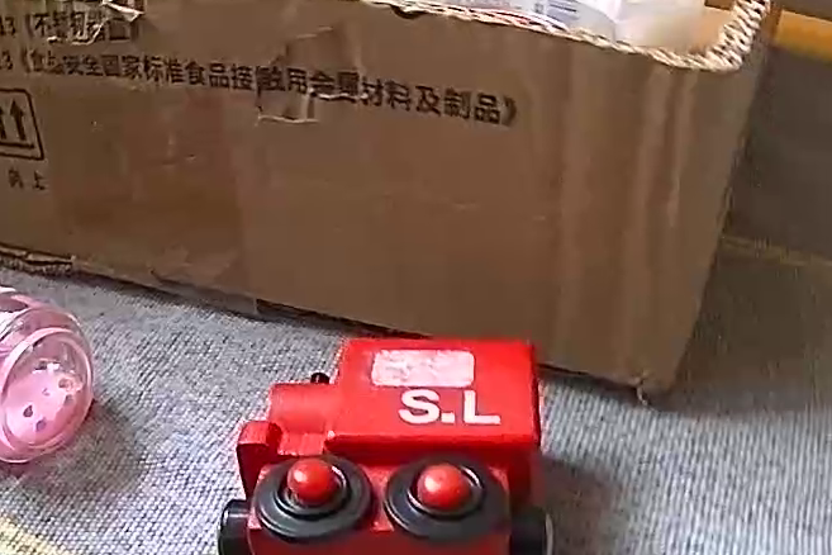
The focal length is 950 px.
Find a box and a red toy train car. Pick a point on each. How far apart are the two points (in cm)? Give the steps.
Box: pixel (310, 136), depth ≈ 17.5 cm
Red toy train car: pixel (393, 472), depth ≈ 15.2 cm
Gap in the image plane ≈ 6.6 cm
Depth gap = 17.5 - 15.2 = 2.3 cm
Distance = √(gap in the image plane² + depth gap²) = √(6.6² + 2.3²) = 7.0 cm
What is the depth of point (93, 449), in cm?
18.2
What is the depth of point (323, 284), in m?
0.200
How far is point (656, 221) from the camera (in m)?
0.167
